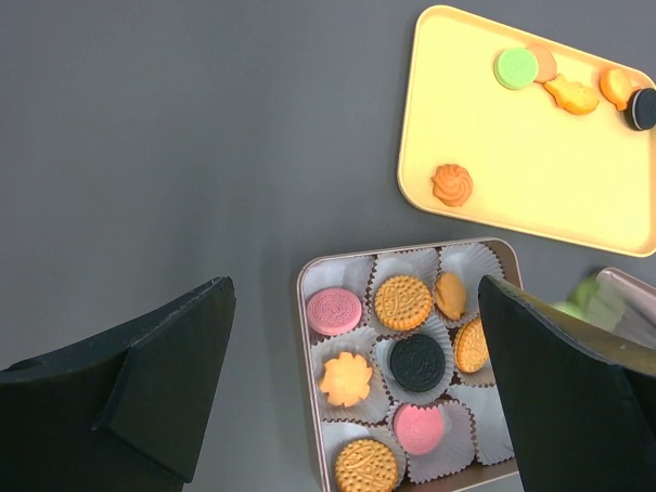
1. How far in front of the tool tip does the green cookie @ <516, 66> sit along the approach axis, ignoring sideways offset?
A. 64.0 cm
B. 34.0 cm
B
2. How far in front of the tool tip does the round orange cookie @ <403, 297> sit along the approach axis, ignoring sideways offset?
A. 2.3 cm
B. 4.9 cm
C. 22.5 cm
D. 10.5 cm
D
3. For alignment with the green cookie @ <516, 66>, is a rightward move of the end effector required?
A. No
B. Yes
B
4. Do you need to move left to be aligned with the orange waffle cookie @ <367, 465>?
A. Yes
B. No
B
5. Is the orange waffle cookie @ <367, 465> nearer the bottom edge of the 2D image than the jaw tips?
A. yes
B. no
A
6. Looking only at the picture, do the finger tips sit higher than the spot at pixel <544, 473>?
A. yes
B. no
A
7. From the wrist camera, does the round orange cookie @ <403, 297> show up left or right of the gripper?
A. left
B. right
B
